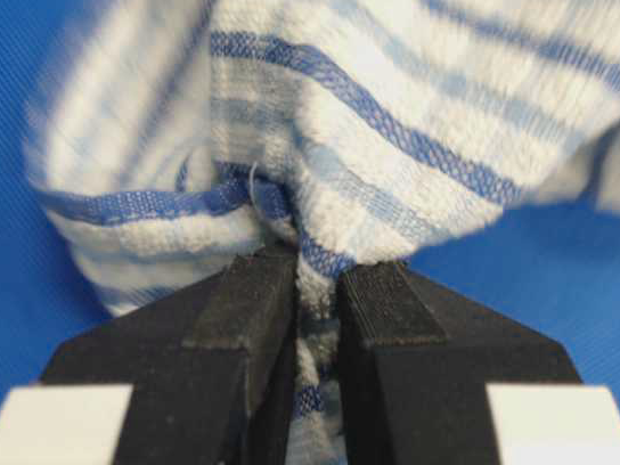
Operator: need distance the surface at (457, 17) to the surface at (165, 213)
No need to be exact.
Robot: 66 mm
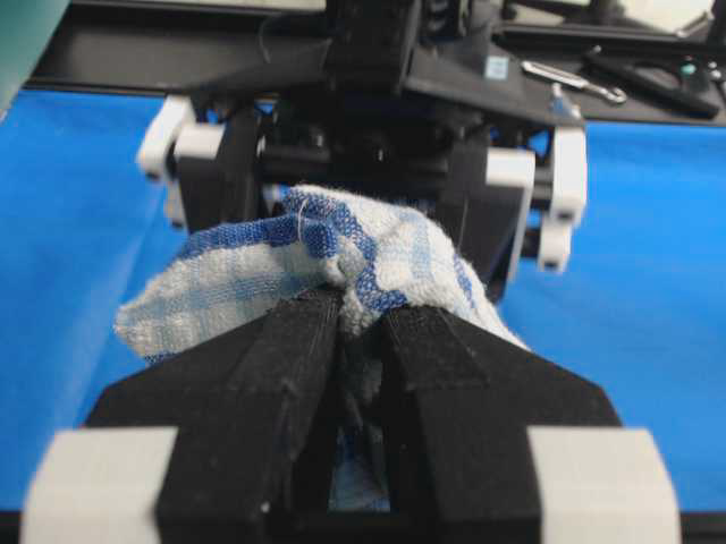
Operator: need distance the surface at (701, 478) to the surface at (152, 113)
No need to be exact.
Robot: 534 mm
